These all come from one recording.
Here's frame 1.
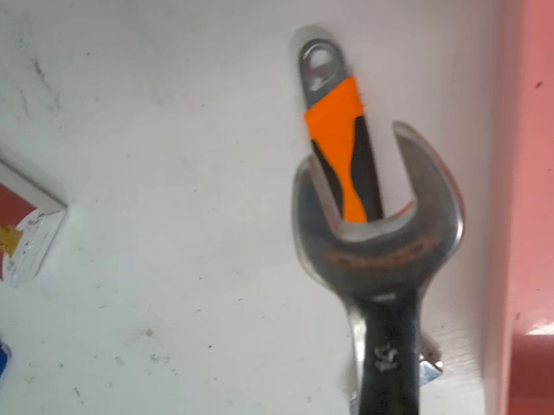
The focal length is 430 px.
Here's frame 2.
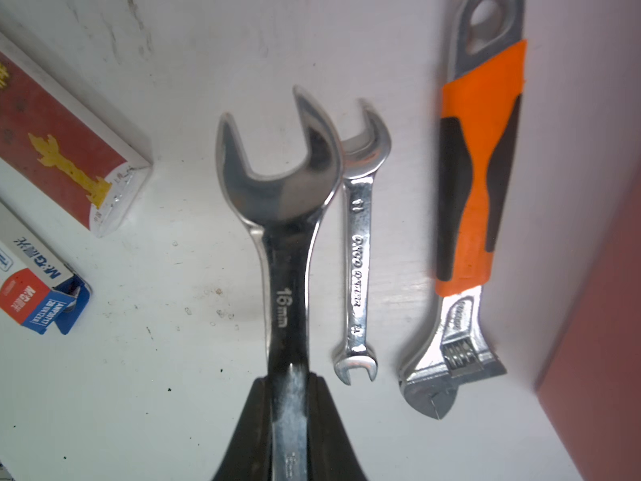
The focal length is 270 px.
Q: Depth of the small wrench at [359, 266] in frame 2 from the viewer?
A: ~15.1 cm.
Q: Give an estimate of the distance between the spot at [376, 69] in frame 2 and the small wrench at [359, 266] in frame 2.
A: ~8.9 cm.
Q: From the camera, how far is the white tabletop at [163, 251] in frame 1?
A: ~26.0 cm.
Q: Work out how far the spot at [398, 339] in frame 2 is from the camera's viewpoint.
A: ~17.0 cm.
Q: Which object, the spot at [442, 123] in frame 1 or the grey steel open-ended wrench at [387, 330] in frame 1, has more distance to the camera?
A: The spot at [442, 123] in frame 1.
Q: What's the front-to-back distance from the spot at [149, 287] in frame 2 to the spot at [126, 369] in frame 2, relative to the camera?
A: ~2.7 cm.
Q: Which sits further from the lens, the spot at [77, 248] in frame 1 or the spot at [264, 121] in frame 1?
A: The spot at [77, 248] in frame 1.
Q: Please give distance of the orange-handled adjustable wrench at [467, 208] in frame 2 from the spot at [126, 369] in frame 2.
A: ~24.4 cm.
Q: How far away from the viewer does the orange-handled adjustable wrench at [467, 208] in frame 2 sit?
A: ~12.4 cm.
